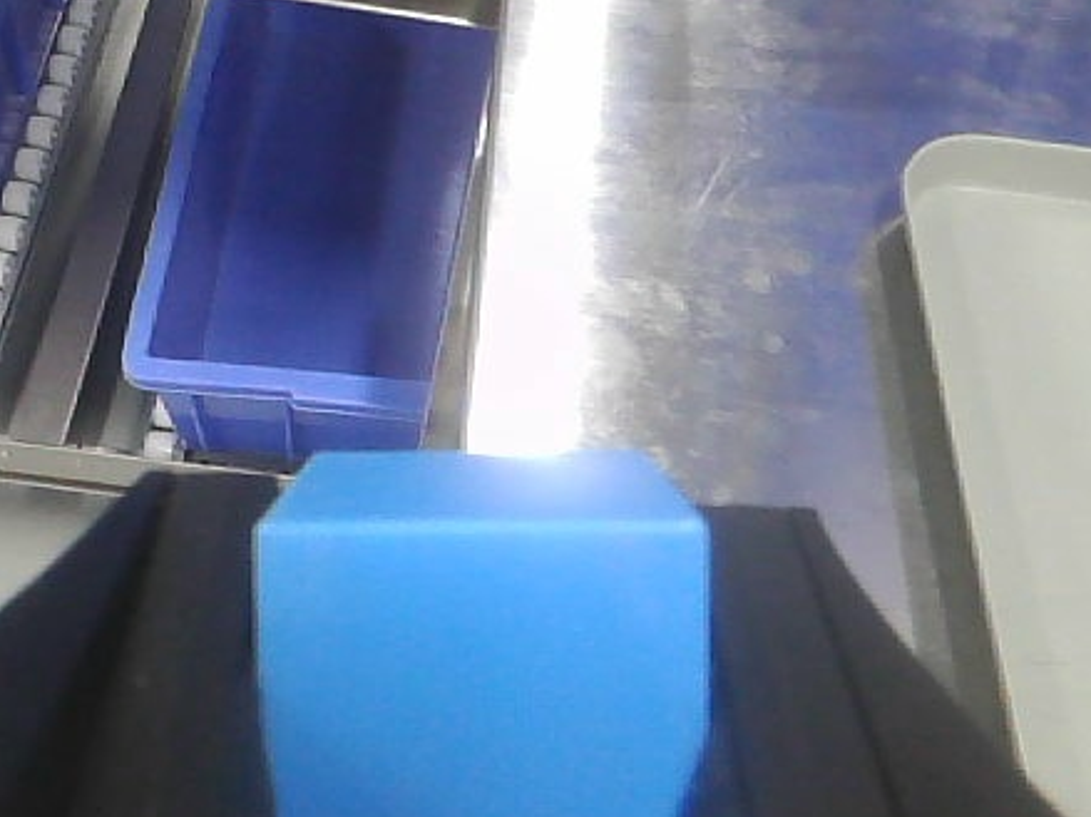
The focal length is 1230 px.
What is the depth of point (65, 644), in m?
0.086
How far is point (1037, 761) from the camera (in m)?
0.298
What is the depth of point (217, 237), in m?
1.009
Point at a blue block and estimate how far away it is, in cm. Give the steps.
Pixel: (483, 624)
Edges: (265, 709), (707, 706)
Size in the image = √((707 - 265)² + (709 - 706)²) = 442 px
Real size ≈ 3.2 cm
Distance = focal length × real size / size in the image = 1230 × 3.2 / 442 = 8.9 cm
